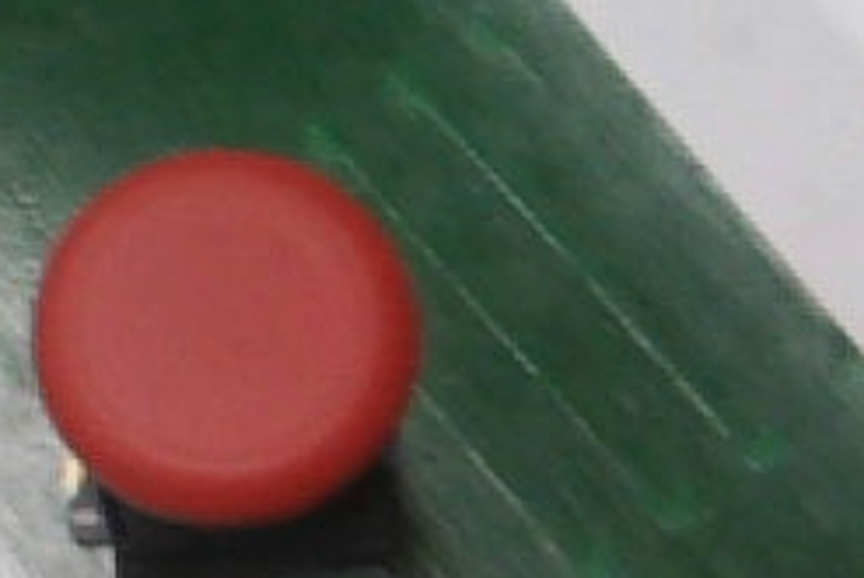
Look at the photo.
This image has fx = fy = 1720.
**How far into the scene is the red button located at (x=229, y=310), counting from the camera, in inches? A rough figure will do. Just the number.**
6

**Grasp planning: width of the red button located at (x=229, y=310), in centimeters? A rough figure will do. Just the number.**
3

